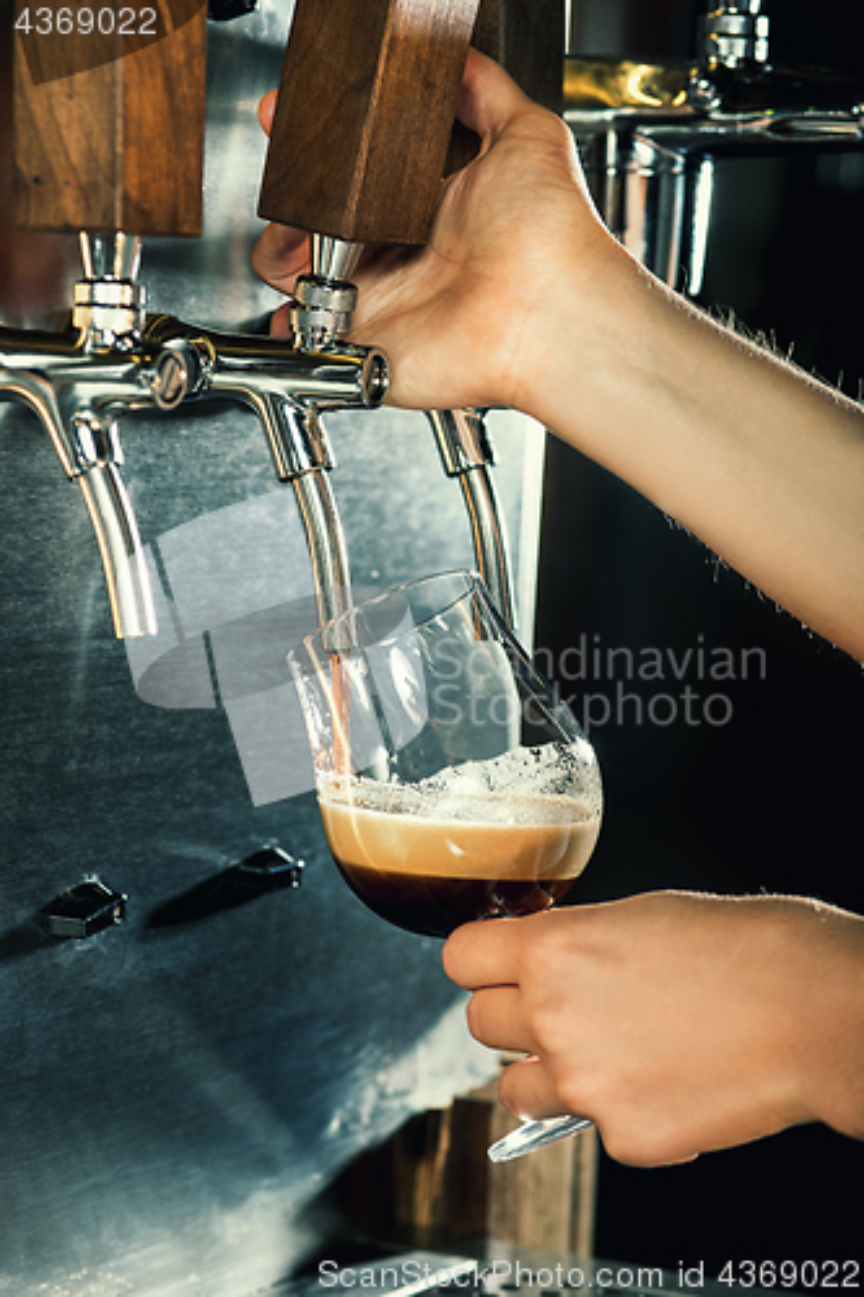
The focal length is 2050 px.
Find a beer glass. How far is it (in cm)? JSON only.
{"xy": [444, 769], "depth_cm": 63.0}
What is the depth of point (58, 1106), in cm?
74.3
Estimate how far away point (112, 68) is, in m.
0.56
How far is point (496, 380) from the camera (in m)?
0.74
